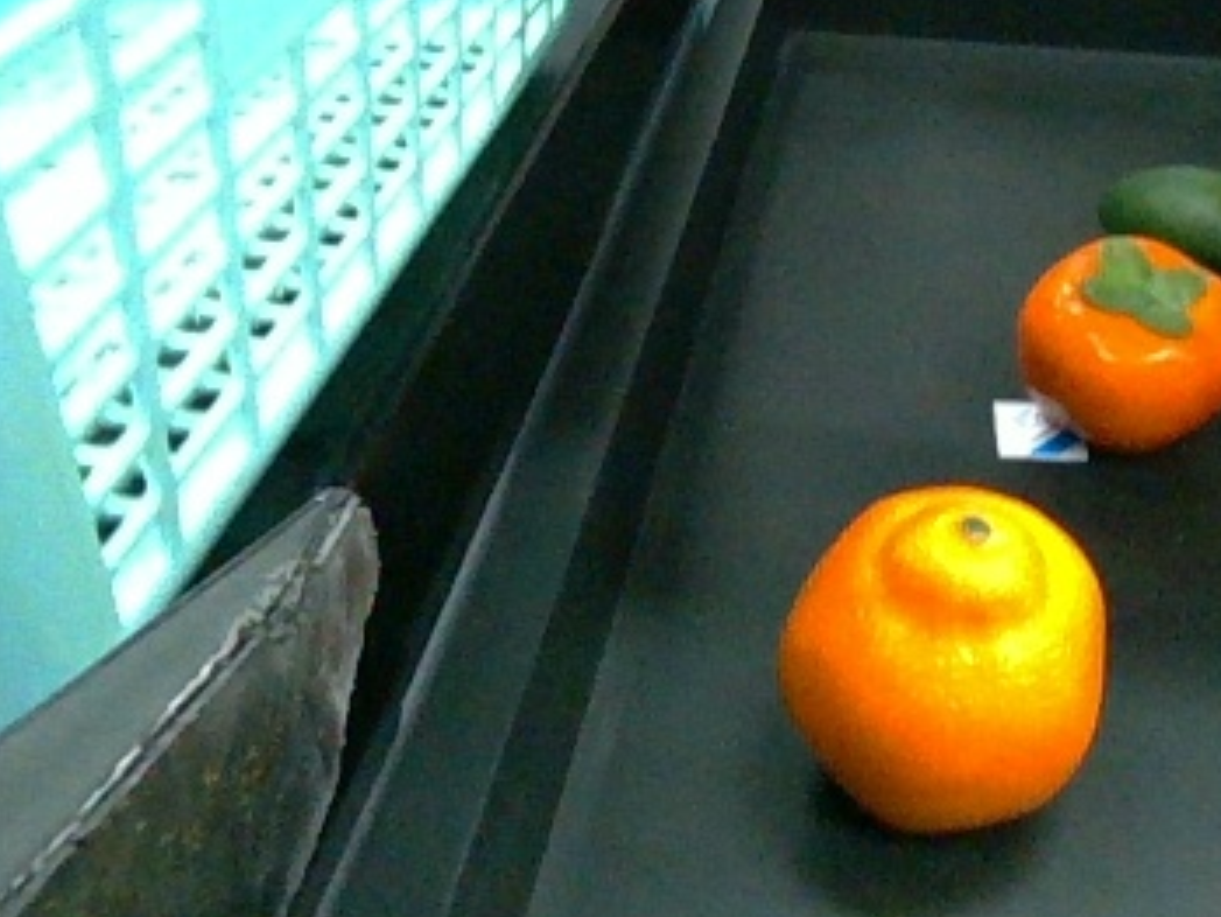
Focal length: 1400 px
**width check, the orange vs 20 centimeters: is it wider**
no

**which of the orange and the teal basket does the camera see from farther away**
the orange

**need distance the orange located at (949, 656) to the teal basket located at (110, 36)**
28.7 centimeters

